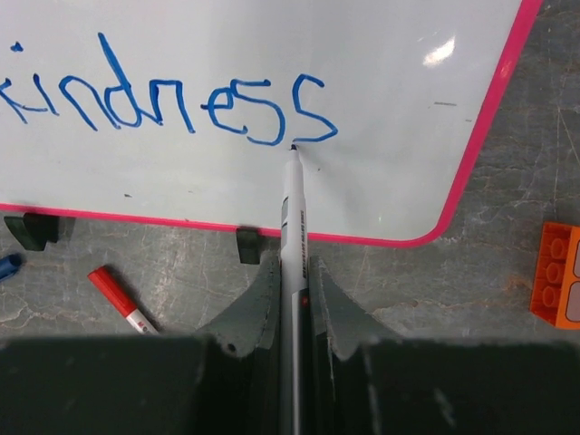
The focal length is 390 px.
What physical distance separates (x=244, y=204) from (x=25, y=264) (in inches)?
7.28

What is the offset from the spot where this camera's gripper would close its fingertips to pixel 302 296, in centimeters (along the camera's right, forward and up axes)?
(0.0, -5.4, -0.2)

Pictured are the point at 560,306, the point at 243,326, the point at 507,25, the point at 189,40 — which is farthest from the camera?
the point at 560,306

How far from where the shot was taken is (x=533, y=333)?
0.873 feet

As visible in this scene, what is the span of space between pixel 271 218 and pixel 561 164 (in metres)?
0.197

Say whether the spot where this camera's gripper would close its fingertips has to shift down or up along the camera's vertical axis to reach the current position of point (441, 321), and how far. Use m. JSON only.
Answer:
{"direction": "down", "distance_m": 0.055}

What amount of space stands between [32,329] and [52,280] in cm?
4.2

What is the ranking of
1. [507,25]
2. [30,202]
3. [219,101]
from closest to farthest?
[507,25] < [219,101] < [30,202]

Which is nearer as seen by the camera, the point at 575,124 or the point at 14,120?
the point at 14,120

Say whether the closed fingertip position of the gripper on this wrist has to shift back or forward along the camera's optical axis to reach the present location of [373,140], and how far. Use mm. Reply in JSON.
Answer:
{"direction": "forward", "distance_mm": 32}

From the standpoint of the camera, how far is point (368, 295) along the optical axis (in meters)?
0.274

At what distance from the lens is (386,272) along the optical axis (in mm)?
271

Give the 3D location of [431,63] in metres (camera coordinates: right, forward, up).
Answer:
(0.055, 0.149, 0.059)

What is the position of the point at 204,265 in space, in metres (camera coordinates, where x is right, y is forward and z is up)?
(-0.061, 0.282, -0.035)

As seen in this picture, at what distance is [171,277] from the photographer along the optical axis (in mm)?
285

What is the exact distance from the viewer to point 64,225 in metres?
0.289

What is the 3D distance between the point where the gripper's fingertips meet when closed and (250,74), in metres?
0.081

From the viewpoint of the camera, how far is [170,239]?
28.3 centimetres

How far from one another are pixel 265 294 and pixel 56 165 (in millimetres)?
189

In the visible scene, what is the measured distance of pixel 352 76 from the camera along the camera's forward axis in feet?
0.520

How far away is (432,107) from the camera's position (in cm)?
16.3

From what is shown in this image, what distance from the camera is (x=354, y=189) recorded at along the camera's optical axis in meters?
0.209

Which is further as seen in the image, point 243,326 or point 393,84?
point 393,84

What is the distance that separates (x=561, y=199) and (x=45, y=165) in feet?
1.069

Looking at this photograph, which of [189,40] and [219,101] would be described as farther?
[219,101]

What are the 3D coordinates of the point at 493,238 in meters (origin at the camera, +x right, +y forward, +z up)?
(0.140, 0.263, -0.015)

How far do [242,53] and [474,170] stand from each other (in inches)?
7.09
